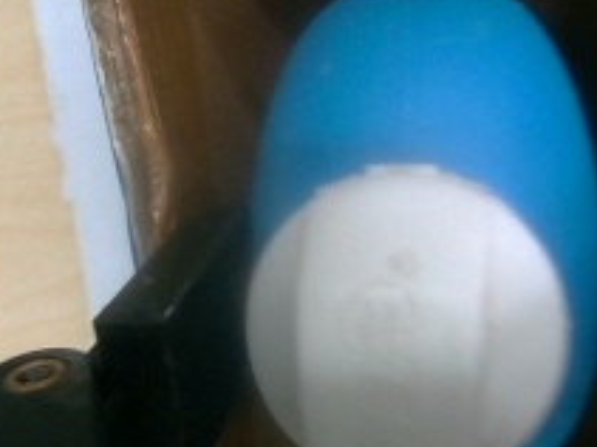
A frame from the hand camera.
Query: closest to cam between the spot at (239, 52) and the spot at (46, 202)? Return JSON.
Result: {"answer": "spot at (239, 52)"}
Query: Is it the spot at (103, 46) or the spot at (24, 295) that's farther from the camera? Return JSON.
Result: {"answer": "spot at (24, 295)"}
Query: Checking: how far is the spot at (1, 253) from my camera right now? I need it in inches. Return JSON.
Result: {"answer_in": 12.9}
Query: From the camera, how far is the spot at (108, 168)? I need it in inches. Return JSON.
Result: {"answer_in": 11.5}
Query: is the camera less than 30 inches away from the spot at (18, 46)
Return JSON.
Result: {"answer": true}
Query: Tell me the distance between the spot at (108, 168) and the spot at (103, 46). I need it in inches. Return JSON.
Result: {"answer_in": 7.9}
